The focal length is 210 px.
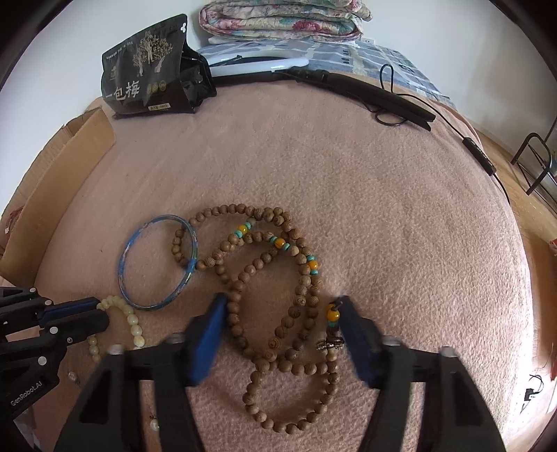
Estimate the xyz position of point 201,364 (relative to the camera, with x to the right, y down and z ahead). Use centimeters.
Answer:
(-3.1, 4.9, 7.1)

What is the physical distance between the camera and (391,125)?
8.22 inches

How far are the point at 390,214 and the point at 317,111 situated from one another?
158 mm

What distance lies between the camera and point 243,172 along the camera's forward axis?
16.6 cm

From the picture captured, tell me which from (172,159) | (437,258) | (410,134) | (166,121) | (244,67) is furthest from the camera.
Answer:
(244,67)

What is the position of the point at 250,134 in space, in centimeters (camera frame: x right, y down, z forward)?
(-3.0, -10.7, 19.5)

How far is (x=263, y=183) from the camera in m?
0.160

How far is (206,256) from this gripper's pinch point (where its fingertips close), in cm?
5.4

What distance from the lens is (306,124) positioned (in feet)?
0.664

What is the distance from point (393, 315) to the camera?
0.359 ft

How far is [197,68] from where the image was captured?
201mm

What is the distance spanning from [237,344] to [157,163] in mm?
184

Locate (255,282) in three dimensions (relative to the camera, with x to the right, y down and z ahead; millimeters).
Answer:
(-14, 24, 123)

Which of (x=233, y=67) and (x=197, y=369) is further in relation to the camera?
(x=233, y=67)

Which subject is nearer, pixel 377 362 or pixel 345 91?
pixel 377 362

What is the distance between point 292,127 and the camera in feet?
0.657

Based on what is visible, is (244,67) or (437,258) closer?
(437,258)

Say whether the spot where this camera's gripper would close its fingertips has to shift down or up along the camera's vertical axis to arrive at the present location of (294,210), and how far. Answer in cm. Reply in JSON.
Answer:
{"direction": "up", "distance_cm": 5.8}

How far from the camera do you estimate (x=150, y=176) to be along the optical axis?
17.3cm

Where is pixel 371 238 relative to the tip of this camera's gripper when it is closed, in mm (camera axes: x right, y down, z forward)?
(60, -39, 5)

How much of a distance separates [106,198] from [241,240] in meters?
0.165

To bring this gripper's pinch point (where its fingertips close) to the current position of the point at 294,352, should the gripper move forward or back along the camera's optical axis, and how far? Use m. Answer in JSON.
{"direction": "back", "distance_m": 0.030}

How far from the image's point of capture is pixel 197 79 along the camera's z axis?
213mm

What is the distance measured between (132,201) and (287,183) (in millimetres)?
140

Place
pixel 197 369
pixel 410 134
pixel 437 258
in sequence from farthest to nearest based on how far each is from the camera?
pixel 410 134, pixel 437 258, pixel 197 369

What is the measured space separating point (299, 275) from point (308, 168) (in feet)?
0.299

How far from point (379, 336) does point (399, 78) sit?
1.963 ft
